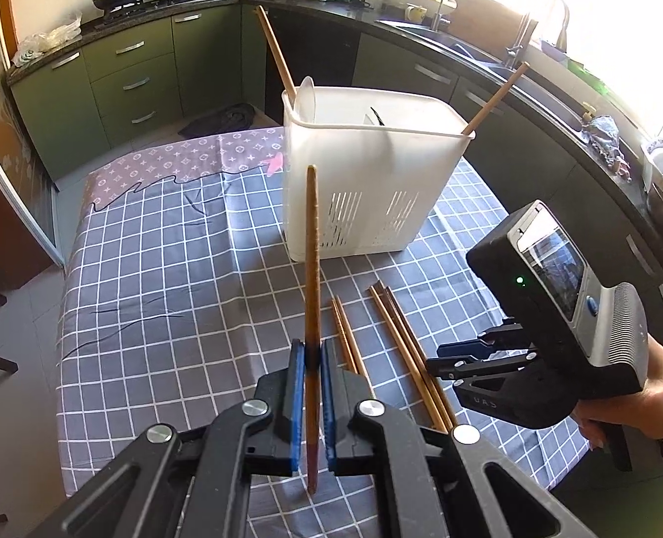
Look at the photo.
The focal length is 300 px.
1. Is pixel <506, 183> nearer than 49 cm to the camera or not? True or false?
False
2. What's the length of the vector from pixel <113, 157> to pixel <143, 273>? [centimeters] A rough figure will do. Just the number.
162
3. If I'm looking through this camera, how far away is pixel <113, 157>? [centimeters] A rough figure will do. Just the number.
132
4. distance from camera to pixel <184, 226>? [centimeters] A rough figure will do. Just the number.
30
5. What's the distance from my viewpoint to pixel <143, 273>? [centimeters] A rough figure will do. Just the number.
26
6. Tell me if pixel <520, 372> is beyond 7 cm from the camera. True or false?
True
